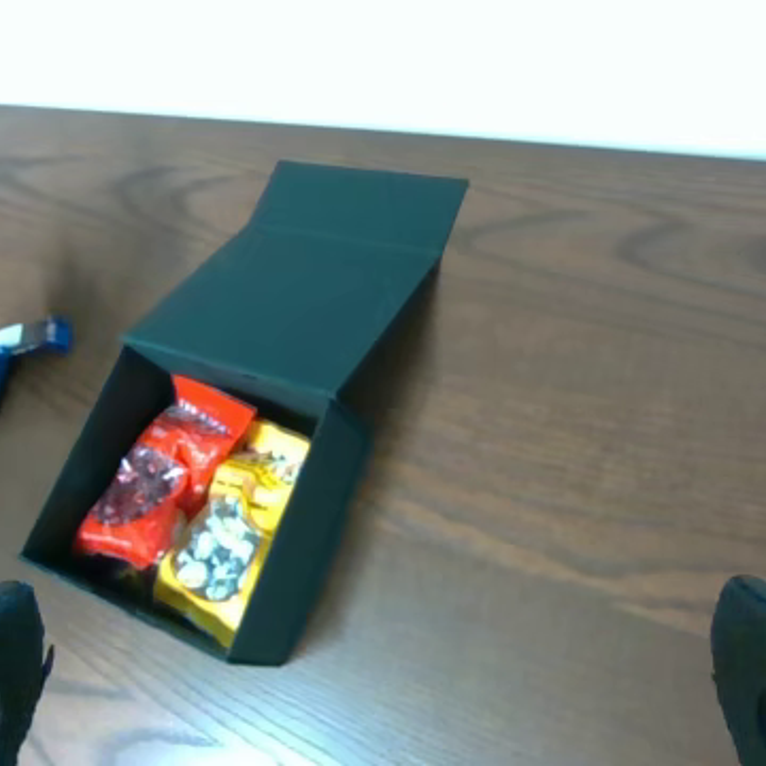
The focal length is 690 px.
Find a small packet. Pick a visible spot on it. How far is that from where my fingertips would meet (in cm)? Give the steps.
Where the fingertips would meet: pixel (366, 633), depth ≈ 9.5 cm
Small packet: pixel (154, 496), depth ≈ 50.3 cm
Forward = object depth - fingertip depth = 50.3 - 9.5 = 40.8 cm
Right of the fingertips ≈ -15.6 cm
Down from the fingertips ≈ 5.1 cm
Distance = √(forward² + right² + down²) = √(40.8² + (-15.6)² + 5.1²) = 44.0 cm
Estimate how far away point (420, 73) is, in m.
0.595
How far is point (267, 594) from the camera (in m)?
0.442
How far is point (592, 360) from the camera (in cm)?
50.6
